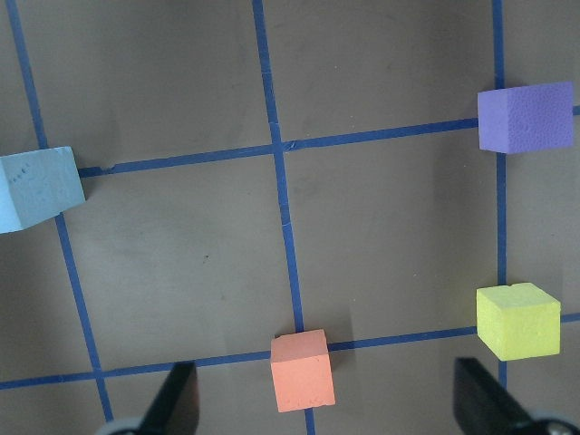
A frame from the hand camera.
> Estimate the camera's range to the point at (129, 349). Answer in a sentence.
Measured from the camera, the point at (129, 349) is 496 mm away.
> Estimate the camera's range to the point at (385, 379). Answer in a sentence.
Measured from the camera, the point at (385, 379) is 507 mm away.
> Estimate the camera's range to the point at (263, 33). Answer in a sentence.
Measured from the camera, the point at (263, 33) is 423 mm away.
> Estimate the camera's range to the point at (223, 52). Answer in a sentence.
Measured from the camera, the point at (223, 52) is 426 mm away.
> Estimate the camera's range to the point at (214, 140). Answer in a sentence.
Measured from the camera, the point at (214, 140) is 445 mm away.
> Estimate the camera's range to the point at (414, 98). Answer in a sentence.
Measured from the camera, the point at (414, 98) is 437 mm away.
